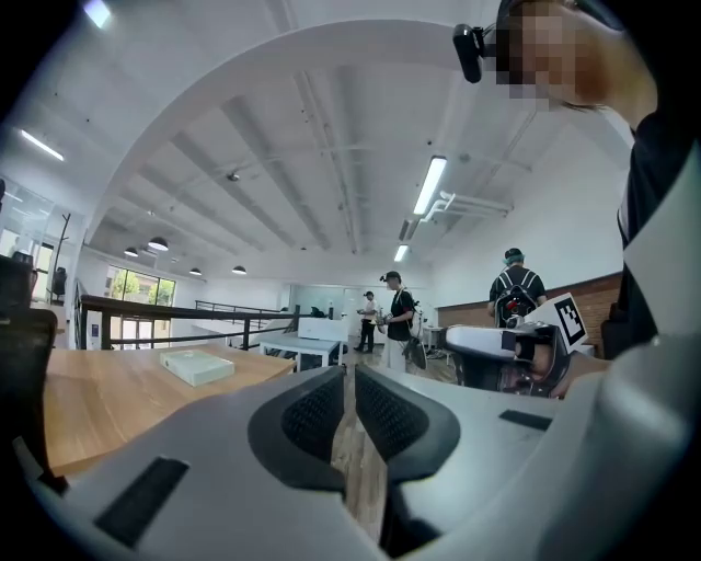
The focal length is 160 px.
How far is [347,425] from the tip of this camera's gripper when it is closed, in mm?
1883

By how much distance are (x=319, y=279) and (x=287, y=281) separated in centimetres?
134.4

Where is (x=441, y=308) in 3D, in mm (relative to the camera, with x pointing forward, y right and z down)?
(5192, 3117, 853)

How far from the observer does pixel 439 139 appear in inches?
67.91

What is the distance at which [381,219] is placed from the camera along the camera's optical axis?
4.213m

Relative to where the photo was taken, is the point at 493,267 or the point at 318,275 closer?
the point at 493,267

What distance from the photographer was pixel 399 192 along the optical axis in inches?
122.66

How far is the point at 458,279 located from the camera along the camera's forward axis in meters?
4.171

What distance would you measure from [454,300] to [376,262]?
321.4cm

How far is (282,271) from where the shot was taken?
22.177 ft

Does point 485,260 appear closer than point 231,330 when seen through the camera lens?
Yes

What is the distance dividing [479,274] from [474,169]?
227.1cm

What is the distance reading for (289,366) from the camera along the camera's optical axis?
98.4cm

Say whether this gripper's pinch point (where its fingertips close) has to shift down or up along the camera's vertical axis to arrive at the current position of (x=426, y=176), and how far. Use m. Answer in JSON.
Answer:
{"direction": "up", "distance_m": 1.491}

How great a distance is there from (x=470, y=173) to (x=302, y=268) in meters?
6.198

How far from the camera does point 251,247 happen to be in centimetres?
645.3

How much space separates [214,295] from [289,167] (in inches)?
270.32

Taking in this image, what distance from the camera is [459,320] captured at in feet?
13.330

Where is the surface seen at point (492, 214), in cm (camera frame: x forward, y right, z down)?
(228.0, 250.3, -121.6)

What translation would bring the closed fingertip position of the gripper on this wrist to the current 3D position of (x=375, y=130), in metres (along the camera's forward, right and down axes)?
(1.771, 0.355, -2.235)

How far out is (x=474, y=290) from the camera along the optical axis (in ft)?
11.231

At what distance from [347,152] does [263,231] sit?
4.590 meters

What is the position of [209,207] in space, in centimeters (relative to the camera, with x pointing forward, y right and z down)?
(390.3, -421.7, -228.7)

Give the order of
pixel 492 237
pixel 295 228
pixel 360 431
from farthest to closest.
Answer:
1. pixel 295 228
2. pixel 492 237
3. pixel 360 431

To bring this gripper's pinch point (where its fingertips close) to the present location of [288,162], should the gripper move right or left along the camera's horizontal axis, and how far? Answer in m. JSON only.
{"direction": "left", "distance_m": 1.163}

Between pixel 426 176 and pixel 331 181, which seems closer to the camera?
pixel 426 176

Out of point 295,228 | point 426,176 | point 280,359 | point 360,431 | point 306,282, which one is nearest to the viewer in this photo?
point 280,359
